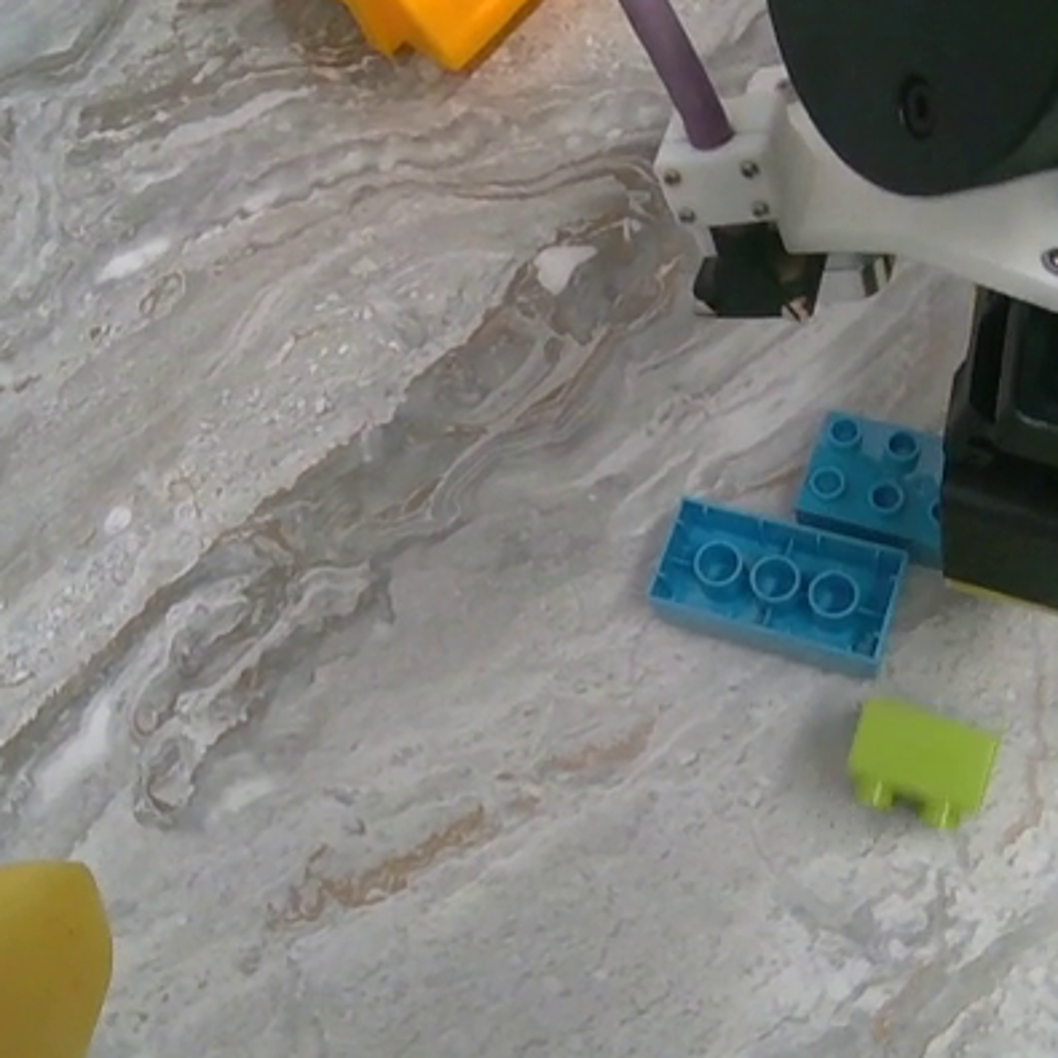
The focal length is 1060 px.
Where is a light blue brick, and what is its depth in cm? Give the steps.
Location: (778, 587)
Endpoints: (663, 554), (890, 615)
Size in pixels = sqrt((890 - 663)^2 + (615 - 554)^2) = 235 px
Actual size ≈ 6.4 cm
Depth = focal length * actual size / size in pixels = 1060 * 6.4 / 235 = 28.9 cm
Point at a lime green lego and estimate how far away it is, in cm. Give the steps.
Location: (909, 753)
Endpoints: (854, 742), (986, 788)
Size in pixels = sqrt((986 - 854)^2 + (788 - 742)^2) = 140 px
Actual size ≈ 3.2 cm
Depth = focal length * actual size / size in pixels = 1060 * 3.2 / 140 = 24.2 cm
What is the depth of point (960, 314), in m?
0.32
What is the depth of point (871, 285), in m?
0.20
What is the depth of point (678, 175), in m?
0.19
